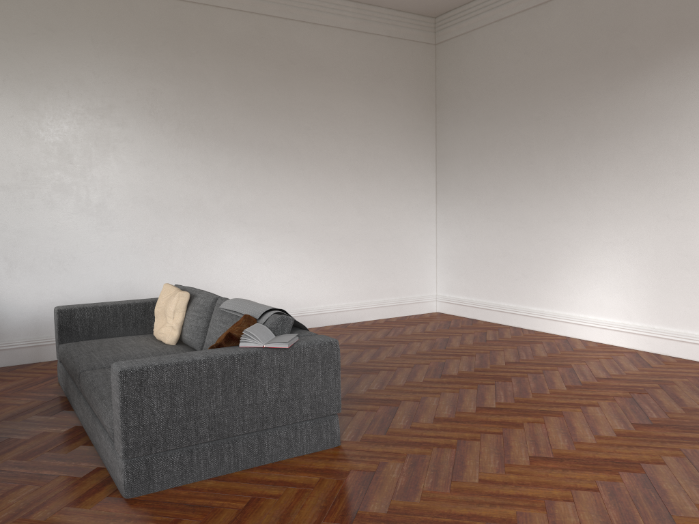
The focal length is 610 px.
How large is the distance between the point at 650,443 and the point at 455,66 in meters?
5.73

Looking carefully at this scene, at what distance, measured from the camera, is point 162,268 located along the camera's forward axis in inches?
255

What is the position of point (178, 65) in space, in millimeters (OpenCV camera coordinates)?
(-1809, -2224, 6404)

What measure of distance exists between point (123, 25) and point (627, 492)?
598cm

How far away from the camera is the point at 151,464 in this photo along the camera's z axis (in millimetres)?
3003

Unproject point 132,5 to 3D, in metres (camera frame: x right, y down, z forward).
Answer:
(-2.19, -2.72, 6.12)

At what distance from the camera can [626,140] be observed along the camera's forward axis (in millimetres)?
5928

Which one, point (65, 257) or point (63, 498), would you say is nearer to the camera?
point (63, 498)

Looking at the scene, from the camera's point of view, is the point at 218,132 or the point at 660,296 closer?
the point at 660,296

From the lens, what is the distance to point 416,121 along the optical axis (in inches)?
320

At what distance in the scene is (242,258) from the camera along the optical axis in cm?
694

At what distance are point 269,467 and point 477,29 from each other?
6.23 m

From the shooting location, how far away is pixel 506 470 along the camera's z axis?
3.20 m

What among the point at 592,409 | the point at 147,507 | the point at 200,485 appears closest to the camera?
the point at 147,507

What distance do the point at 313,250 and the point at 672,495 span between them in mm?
5129

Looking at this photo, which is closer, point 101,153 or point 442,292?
point 101,153

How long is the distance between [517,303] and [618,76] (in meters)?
2.72

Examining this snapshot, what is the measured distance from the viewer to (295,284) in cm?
733

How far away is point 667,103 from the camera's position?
18.2 ft

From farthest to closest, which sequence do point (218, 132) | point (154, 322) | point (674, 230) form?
point (218, 132), point (674, 230), point (154, 322)

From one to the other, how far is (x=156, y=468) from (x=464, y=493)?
1.53 meters

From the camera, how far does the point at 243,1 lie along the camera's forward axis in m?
6.70

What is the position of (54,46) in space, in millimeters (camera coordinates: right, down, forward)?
(-2816, -2187, 5773)
